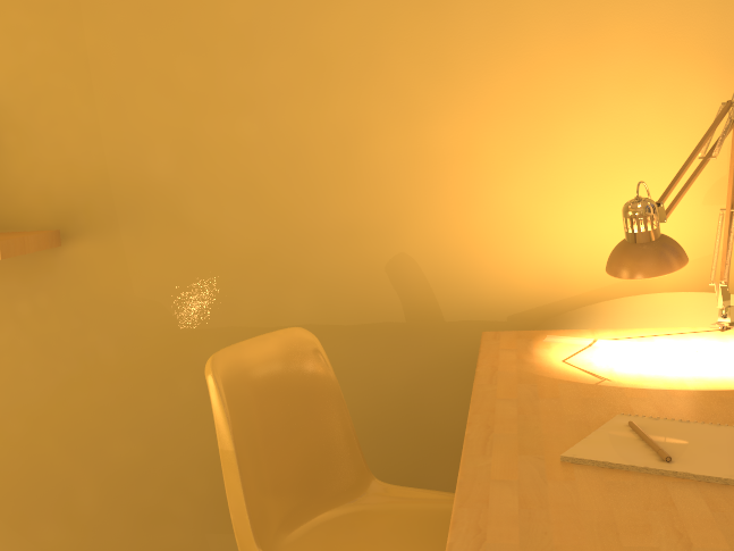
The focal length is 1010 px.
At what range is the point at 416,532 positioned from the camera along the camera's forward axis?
6.07 ft

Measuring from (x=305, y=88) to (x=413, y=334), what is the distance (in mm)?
612

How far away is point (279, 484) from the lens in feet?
6.09

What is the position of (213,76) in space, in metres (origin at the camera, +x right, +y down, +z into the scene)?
(-0.35, -0.46, 2.32)

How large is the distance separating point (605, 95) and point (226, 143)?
2.78 feet

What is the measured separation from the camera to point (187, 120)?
234 cm

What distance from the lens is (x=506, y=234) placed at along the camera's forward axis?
2270 millimetres

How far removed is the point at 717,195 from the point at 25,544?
1877mm

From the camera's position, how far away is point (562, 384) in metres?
1.68

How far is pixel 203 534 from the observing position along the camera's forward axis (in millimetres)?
2467

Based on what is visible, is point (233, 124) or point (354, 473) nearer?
point (354, 473)

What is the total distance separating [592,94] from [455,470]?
90cm

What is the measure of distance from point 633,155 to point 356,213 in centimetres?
61

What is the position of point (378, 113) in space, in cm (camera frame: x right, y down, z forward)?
(2, -36, 228)

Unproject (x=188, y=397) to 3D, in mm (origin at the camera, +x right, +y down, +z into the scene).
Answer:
(-435, 296, 2426)

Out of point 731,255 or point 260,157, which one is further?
point 260,157

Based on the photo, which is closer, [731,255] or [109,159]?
[731,255]

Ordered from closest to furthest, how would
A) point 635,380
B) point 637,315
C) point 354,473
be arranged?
point 635,380 < point 354,473 < point 637,315

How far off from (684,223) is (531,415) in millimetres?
898

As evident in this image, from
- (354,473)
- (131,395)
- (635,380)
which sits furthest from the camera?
(131,395)

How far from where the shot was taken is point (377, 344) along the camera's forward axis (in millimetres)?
2344

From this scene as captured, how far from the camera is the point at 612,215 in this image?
2233mm

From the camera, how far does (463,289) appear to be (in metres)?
2.30
